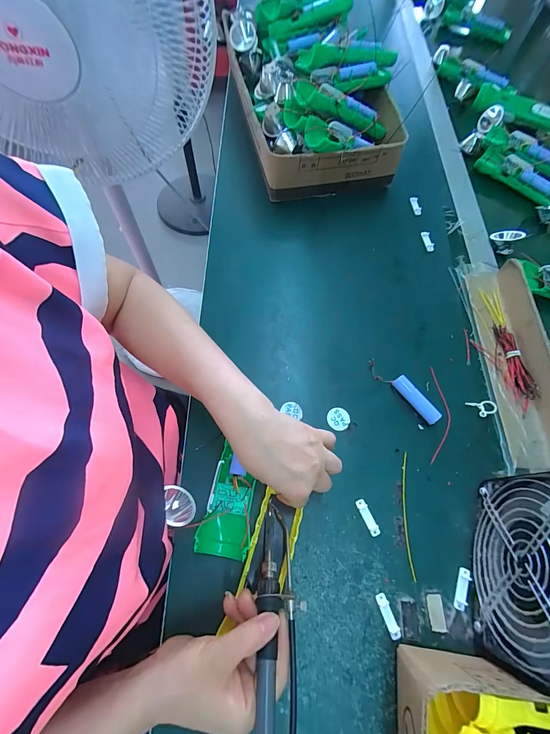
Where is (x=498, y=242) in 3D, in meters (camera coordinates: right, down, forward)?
(0.357, -0.199, 0.520)

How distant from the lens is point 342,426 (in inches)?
15.58

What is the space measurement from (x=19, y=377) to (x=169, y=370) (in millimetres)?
137

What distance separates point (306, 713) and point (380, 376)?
1.103 ft

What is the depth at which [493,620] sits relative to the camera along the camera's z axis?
0.29 m

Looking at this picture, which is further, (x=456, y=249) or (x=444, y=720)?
(x=456, y=249)

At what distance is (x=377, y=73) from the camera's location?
21.66 inches

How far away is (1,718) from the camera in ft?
0.56

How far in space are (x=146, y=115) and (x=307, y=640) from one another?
0.77 m

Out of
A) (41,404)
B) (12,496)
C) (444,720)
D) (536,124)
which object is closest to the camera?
(12,496)

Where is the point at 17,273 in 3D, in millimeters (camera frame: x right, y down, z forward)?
(-155, -56, 198)

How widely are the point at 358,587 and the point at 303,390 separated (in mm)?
212

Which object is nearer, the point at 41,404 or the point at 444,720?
the point at 41,404

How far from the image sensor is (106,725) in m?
0.23

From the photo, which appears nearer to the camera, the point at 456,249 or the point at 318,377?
the point at 318,377

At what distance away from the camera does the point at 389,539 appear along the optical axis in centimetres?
34.8

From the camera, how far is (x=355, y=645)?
0.31m

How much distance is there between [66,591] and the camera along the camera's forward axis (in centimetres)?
19.0

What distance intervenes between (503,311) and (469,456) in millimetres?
222

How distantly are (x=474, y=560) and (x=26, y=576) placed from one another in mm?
379

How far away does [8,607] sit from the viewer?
17.0 cm

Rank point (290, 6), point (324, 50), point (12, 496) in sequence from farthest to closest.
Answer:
point (290, 6) → point (324, 50) → point (12, 496)

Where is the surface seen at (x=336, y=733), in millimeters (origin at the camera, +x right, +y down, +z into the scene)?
(54, 317, 288)
